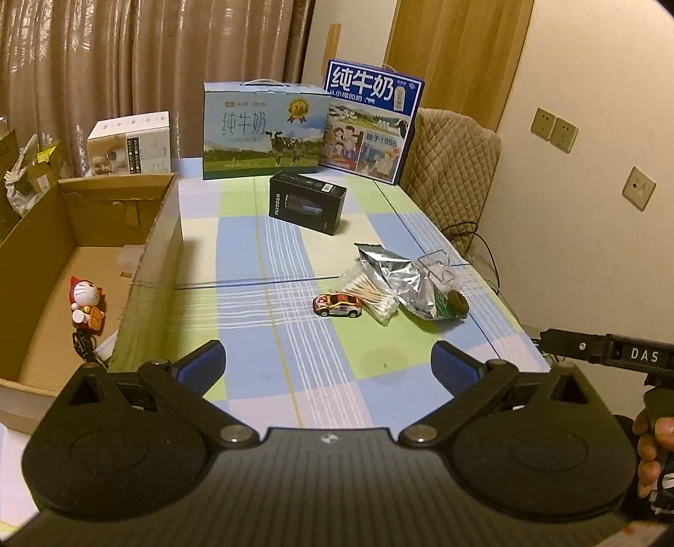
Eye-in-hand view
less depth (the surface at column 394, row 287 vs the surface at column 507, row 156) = The surface at column 394, row 287.
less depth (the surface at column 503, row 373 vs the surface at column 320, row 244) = The surface at column 503, row 373.
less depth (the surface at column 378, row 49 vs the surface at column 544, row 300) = The surface at column 378, row 49.
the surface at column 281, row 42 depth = 116.0 centimetres.
